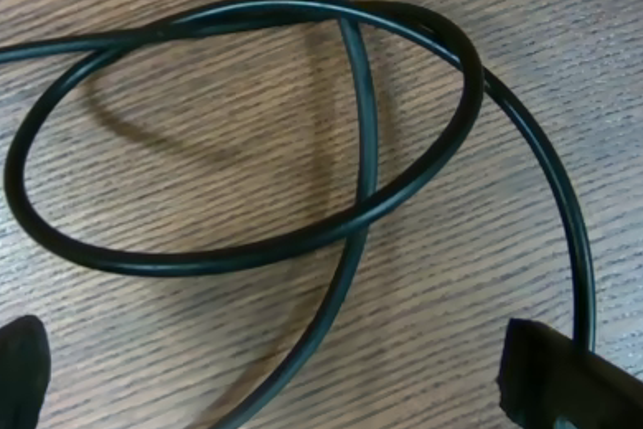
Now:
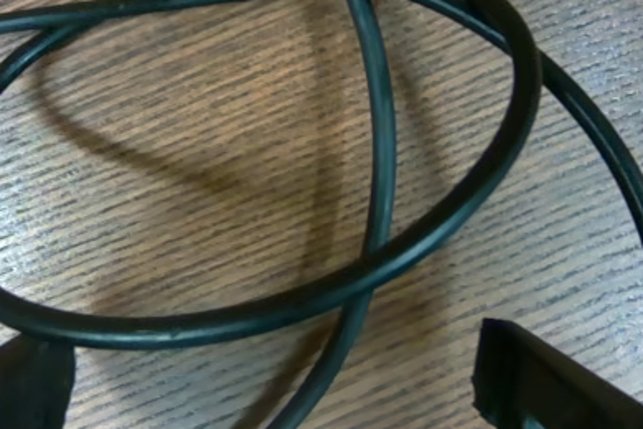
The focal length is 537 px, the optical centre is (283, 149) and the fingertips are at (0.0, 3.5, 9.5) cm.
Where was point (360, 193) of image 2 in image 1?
[348, 187]
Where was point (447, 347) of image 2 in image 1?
[417, 314]
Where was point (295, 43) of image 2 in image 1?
[298, 64]
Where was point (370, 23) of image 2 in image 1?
[358, 49]
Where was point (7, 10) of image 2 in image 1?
[65, 34]
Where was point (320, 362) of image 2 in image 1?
[314, 322]
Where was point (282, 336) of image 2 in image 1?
[284, 303]
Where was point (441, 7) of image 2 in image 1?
[414, 37]
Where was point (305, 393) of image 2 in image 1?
[301, 348]
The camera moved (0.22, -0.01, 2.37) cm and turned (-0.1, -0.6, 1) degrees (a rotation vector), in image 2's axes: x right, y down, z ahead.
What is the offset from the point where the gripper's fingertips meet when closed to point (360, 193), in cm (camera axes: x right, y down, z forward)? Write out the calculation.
In image 1: (348, 187)
Lens distortion: small
With the camera's turn undone = (348, 187) rotated by (0.1, 0.6, -1) degrees = (354, 185)
Parallax in y = 185 − 193 = -8 px, too small to triangulate
Depth ≈ 10.4 cm
Right of the camera = (x − centre x) × depth ÷ focal length = (360 − 283) × 10.4 ÷ 537 = 1.5 cm
Down from the camera = (y − centre y) × depth ÷ focal length = (193 − 149) × 10.4 ÷ 537 = 0.9 cm
From the fingertips = (right, down, depth) − fingertips = (1.5, 0.9, 10.4) − (0.0, 3.5, 9.5) = (1.5, -2.6, 0.9) cm
Would the fingertips close on that exact spot? no
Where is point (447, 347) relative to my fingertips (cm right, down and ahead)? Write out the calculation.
In image 1: (417, 314)
Lens distortion: small
With the camera's turn undone = (417, 314) rotated by (0.1, 0.6, -1) degrees = (426, 311)
Parallax in y = 311 − 347 = -36 px
Pixels from centre = 311 − 149 = 162 px
Depth = (focal length × move down − pixels from centre × move ahead) ÷ parallax = (537 × (-0.01) − 162 × 2.37) ÷ (-36) = (-5.37 − 383.94) ÷ (-36) = -389.31 ÷ (-36) = 10.8 cm
Right of the camera = (x − centre x) × depth ÷ focal length = (447 − 283) × 10.8 ÷ 537 = 3.3 cm
Down from the camera = (y − centre y) × depth ÷ focal length = (347 − 149) × 10.8 ÷ 537 = 4.0 cm
From the fingertips = (right, down, depth) − fingertips = (3.3, 4.0, 10.8) − (0.0, 3.5, 9.5) = (3.3, 0.5, 1.3) cm
Would the fingertips close on that exact spot? maybe
